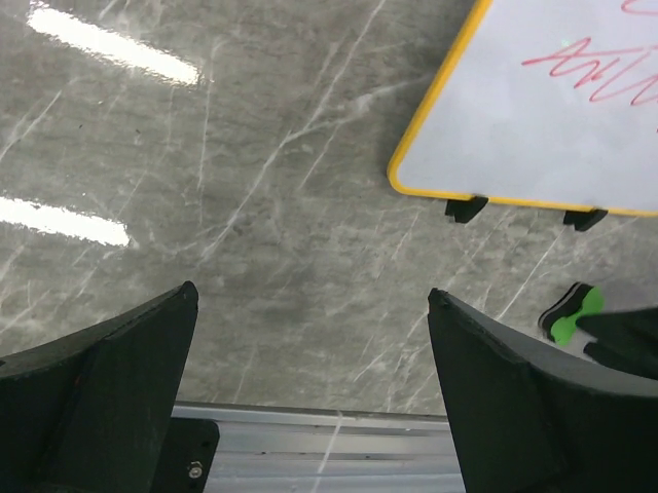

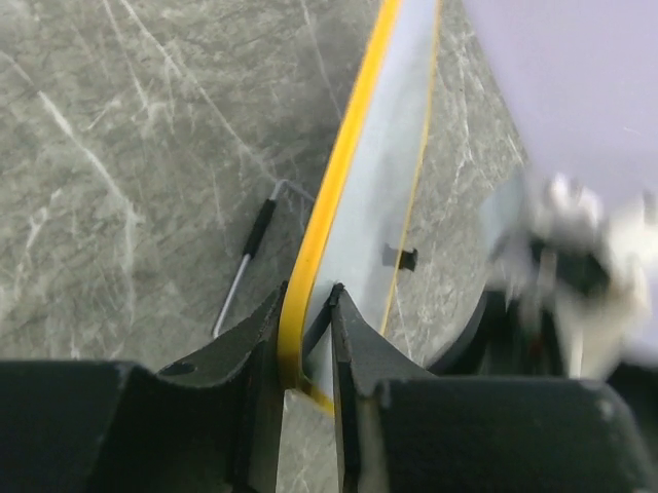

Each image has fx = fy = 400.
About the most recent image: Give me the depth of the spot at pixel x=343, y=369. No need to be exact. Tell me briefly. That's 8 centimeters.
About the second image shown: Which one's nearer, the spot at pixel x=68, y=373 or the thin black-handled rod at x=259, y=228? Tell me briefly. Pretty sure it's the spot at pixel x=68, y=373.
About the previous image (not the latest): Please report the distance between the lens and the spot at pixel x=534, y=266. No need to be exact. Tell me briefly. Roughly 42 centimeters from the viewpoint.
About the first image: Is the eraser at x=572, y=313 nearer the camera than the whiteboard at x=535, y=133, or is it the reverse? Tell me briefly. Closer: the whiteboard
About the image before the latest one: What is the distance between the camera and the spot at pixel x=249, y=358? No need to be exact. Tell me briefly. Roughly 33 centimeters from the viewpoint.
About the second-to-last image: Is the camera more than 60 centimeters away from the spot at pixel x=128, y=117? no
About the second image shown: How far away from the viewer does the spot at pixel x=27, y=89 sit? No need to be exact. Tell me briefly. 26 centimeters.
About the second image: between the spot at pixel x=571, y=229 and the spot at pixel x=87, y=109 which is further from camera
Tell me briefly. Looks like the spot at pixel x=87, y=109.
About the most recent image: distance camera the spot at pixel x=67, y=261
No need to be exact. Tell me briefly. Estimated at 25 centimeters.
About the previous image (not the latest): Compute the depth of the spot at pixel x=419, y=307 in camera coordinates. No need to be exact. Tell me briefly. Around 38 centimeters.
